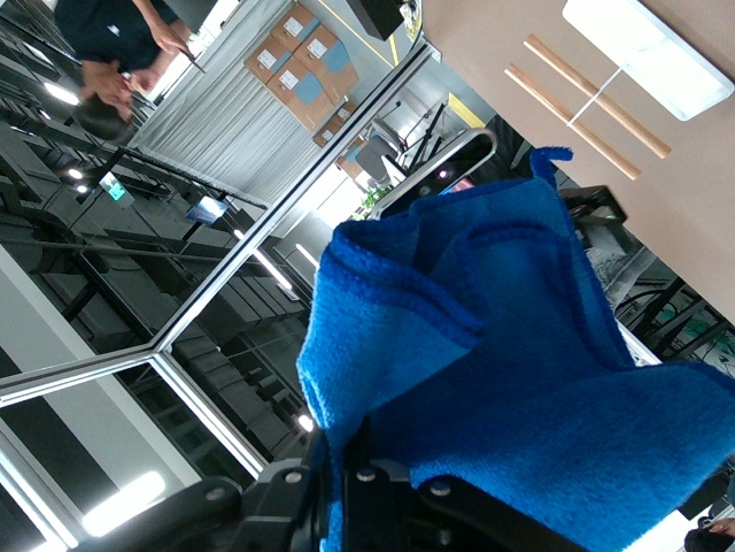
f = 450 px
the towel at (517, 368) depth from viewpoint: 157 millimeters
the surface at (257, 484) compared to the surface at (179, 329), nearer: the surface at (257, 484)
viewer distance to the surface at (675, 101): 610 millimeters
